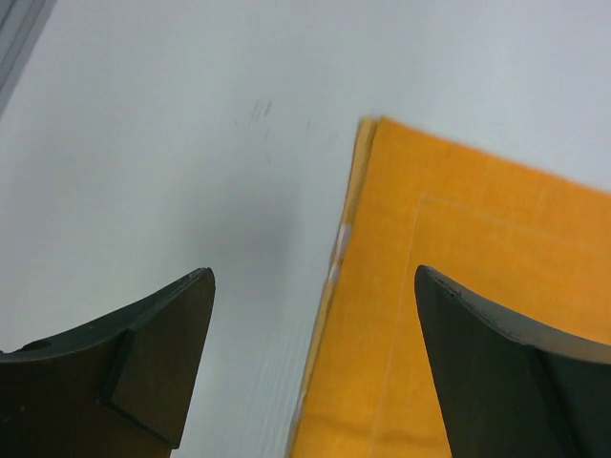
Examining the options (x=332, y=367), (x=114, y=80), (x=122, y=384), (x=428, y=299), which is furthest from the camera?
(x=114, y=80)

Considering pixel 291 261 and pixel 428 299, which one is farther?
pixel 291 261

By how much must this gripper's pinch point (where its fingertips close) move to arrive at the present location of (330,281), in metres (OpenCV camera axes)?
(0.013, 0.016, 0.105)

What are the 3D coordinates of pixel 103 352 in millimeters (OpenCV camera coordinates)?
(-41, 25, 74)

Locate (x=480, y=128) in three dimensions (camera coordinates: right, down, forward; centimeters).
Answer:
(13.5, -8.1, 29.5)

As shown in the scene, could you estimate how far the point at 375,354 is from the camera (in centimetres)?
24.7

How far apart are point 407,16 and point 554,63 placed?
0.440ft

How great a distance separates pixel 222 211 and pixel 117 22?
0.547 feet

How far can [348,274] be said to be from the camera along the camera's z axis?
0.841ft

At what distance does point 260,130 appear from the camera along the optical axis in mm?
271

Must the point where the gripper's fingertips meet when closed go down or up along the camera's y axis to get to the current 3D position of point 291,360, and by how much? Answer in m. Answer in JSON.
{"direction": "down", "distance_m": 0.066}

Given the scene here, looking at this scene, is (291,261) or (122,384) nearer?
(122,384)

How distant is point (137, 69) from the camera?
0.270 m

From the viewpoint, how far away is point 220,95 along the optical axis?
0.896 ft

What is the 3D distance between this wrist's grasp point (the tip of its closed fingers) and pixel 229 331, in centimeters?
11.5

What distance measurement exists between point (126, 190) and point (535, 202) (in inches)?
11.81

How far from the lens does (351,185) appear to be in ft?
0.886

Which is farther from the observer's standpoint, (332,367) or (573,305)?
(573,305)

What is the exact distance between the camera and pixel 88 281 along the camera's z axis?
23.6 cm

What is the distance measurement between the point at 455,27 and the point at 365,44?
8.4 centimetres

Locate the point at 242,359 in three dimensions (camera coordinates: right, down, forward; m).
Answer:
(-0.043, 0.083, 0.238)

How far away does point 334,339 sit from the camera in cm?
24.6

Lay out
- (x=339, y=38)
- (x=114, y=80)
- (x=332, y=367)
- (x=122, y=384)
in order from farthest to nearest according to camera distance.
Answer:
(x=339, y=38), (x=114, y=80), (x=332, y=367), (x=122, y=384)

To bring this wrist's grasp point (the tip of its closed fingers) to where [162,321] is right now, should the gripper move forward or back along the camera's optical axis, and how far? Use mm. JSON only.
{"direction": "back", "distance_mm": 48}

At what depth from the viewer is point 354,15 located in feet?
0.991

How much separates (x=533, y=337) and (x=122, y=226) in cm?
24.1

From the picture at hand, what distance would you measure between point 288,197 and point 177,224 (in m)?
0.078
